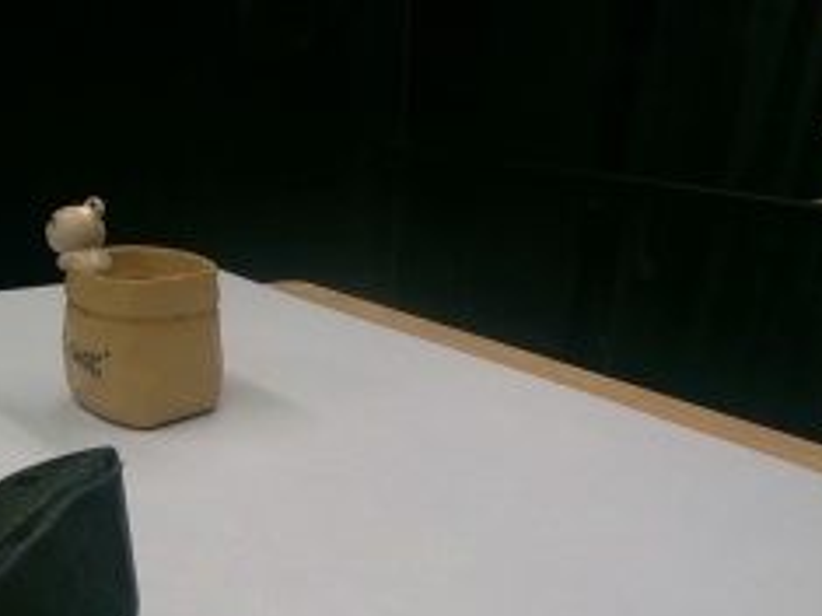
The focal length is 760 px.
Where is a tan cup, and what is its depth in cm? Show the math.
Location: (141, 334)
Edge pixels: (64, 336), (218, 336)
Span in pixels = 218 - 64 = 154 px
Real span ≈ 7.4 cm
Depth = focal length × real span / span in pixels = 760 × 7.4 / 154 = 36.5 cm
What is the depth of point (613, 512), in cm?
34.5
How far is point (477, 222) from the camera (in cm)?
150.3
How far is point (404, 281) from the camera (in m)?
1.561
